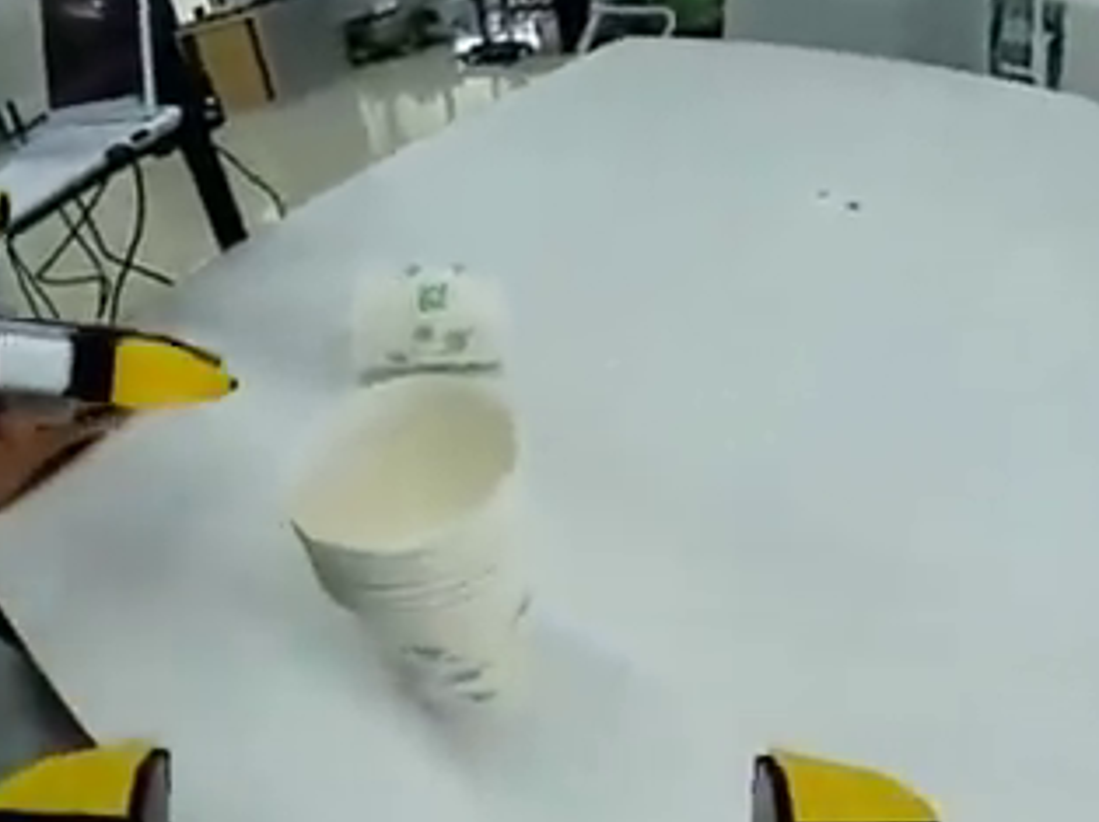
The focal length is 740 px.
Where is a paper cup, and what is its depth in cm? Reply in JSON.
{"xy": [400, 459], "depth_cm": 23.2}
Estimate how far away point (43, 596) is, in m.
0.36
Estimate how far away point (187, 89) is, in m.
0.67
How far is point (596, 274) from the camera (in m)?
0.51
